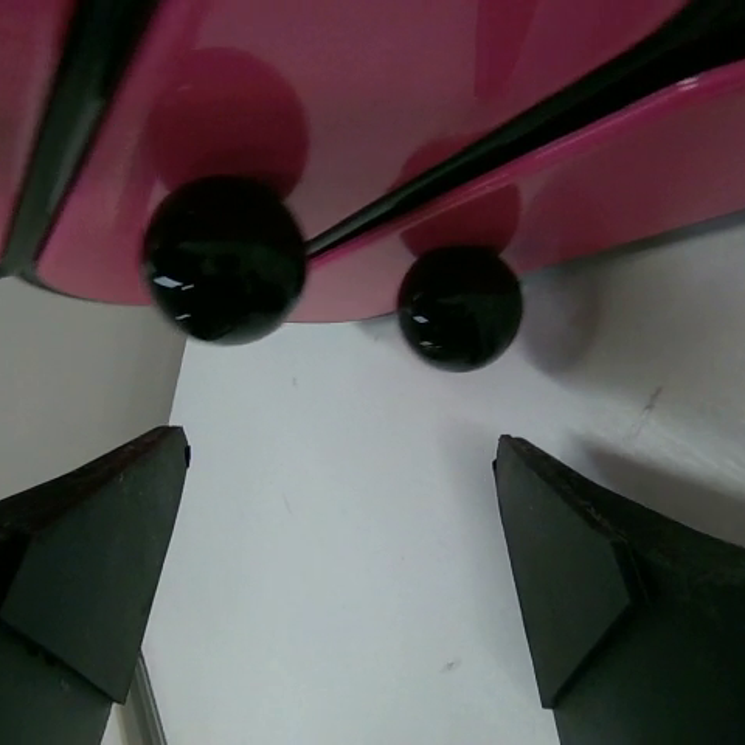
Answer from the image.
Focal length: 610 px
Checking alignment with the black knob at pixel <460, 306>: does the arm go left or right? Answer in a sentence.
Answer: From the hand's current position, the black knob at pixel <460, 306> is to the right.
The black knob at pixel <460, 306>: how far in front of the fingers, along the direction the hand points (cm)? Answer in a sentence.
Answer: The approach depth from the fingertips to the black knob at pixel <460, 306> is about 2.0 centimeters.
